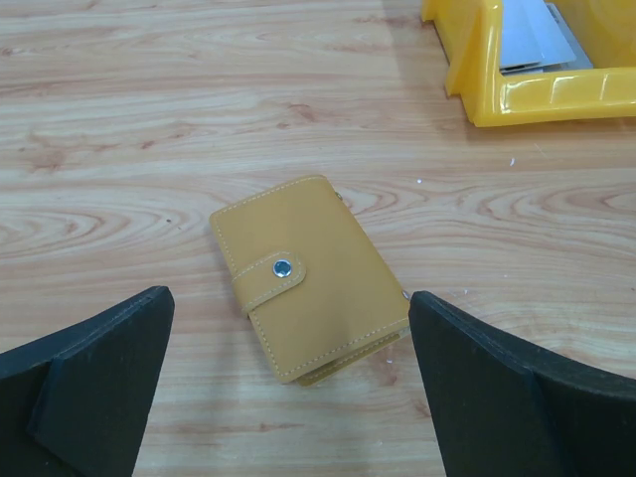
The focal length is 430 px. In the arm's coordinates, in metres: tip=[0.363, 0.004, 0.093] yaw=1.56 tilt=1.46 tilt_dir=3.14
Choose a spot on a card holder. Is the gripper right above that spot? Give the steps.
Card holder: at (310, 278)
Going straight down, the gripper lands at: (294, 356)
Error right in the picture ≈ 0.008 m
Error up in the picture ≈ 0.039 m
Picture right, in the arm's axes = (cos(yaw), sin(yaw)) = (cos(1.56), sin(1.56)) = (0.011, 1.000)
Picture up, in the arm's axes = (-sin(yaw), cos(yaw)) = (-1.000, 0.011)
Move = error right × picture right + error up × picture up = 0.008 × (0.011, 1.000) + 0.039 × (-1.000, 0.011) = (-0.039, 0.008) m
Goal = tip + move = (0.363, 0.004) + (-0.039, 0.008) = (0.324, 0.012) m
Length of the move = √((-0.039)² + 0.008²) = 0.040 m
Lined up (within 0.02 m)? 0.040 ≥ 0.02, so no
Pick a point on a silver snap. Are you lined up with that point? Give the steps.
Silver snap: at (283, 266)
Going straight down, the gripper lands at: (294, 356)
Error right in the picture ≈ -0.005 m
Error up in the picture ≈ 0.044 m
Picture right, in the arm's axes = (cos(yaw), sin(yaw)) = (cos(1.56), sin(1.56)) = (0.011, 1.000)
Picture up, in the arm's axes = (-sin(yaw), cos(yaw)) = (-1.000, 0.011)
Move = error right × picture right + error up × picture up = -0.005 × (0.011, 1.000) + 0.044 × (-1.000, 0.011) = (-0.044, -0.005) m
Goal = tip + move = (0.363, 0.004) + (-0.044, -0.005) = (0.319, -0.001) m
Length of the move = √((-0.044)² + (-0.005)²) = 0.044 m
Lined up (within 0.02 m)? 0.044 ≥ 0.02, so no
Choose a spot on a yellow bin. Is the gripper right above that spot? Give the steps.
Yellow bin: at (554, 94)
Going straight down, the gripper lands at: (294, 356)
Error right in the picture ≈ 0.157 m
Error up in the picture ≈ 0.153 m
Picture right, in the arm's axes = (cos(yaw), sin(yaw)) = (cos(1.56), sin(1.56)) = (0.011, 1.000)
Picture up, in the arm's axes = (-sin(yaw), cos(yaw)) = (-1.000, 0.011)
Move = error right × picture right + error up × picture up = 0.157 × (0.011, 1.000) + 0.153 × (-1.000, 0.011) = (-0.151, 0.159) m
Goal = tip + move = (0.363, 0.004) + (-0.151, 0.159) = (0.212, 0.163) m
Length of the move = √((-0.151)² + 0.159²) = 0.219 m
Lined up (within 0.02 m)? 0.219 ≥ 0.02, so no
